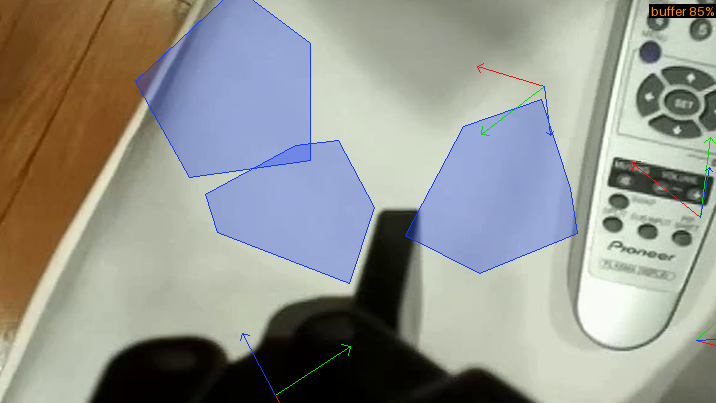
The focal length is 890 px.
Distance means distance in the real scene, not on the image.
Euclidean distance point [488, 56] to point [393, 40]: 1.3 inches.
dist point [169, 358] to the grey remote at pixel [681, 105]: 8.9 inches.
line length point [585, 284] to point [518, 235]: 1.2 inches.
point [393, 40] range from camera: 11.7 inches.
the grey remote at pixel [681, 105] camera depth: 11.4 inches.
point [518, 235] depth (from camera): 12.2 inches.
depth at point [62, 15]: 36.4 inches.
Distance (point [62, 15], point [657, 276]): 30.0 inches.
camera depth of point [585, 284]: 12.2 inches.
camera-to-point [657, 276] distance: 12.1 inches.
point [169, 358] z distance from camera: 4.4 inches.
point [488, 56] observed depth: 11.6 inches.
